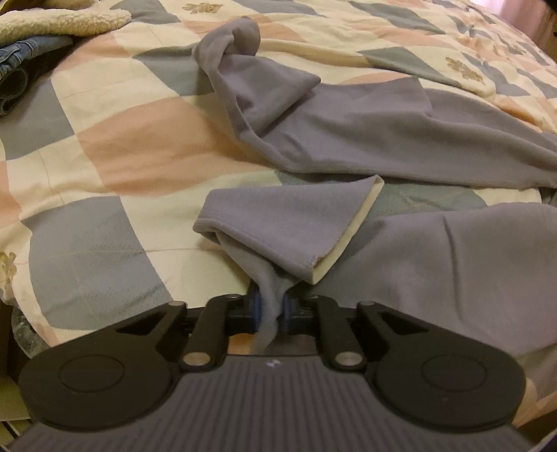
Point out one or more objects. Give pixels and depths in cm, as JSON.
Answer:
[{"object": "grey garment", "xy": [366, 138], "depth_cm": 22.2}, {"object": "patchwork quilt", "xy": [132, 146], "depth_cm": 23.0}]

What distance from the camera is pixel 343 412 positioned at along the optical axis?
4.3 cm

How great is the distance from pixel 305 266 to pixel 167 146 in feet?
0.597

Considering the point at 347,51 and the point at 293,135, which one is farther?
the point at 347,51

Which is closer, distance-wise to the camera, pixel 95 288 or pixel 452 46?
pixel 95 288

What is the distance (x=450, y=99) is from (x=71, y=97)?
0.497 meters

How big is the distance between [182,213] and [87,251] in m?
0.094

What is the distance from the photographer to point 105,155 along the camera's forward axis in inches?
8.95

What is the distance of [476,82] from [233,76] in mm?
409

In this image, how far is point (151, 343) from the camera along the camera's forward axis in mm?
63

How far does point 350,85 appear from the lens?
0.270 m

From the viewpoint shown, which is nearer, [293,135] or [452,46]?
[293,135]

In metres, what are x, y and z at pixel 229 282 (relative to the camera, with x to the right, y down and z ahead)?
(-0.031, 0.039, 0.169)

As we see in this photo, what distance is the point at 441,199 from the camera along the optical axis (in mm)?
190

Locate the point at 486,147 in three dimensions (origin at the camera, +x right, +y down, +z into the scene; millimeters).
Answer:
(232, -84, 205)

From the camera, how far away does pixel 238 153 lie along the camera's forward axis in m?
0.223

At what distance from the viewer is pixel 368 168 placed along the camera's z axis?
205 millimetres

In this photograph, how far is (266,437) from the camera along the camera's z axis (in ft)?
0.121
